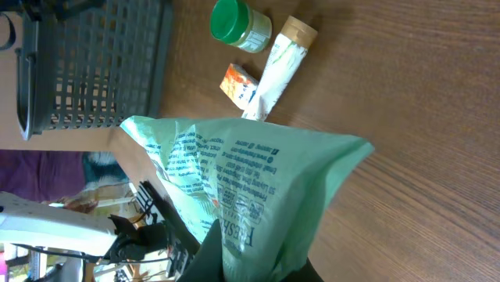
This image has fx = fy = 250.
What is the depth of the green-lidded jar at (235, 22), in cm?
40.3
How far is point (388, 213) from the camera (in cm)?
30.2
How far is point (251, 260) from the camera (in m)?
0.063
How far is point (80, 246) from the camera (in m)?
0.460
